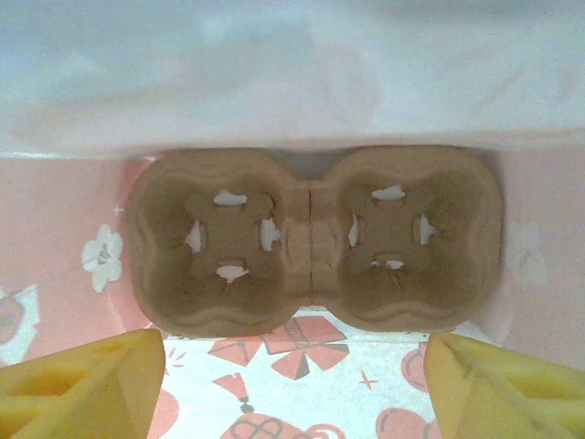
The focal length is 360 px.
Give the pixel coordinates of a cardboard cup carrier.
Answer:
(310, 242)

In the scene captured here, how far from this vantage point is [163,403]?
176 mm

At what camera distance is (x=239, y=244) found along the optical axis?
0.803ft

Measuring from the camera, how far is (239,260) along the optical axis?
24.4cm

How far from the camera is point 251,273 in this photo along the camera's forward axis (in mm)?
245

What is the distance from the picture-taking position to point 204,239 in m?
0.246

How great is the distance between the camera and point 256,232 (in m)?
0.243
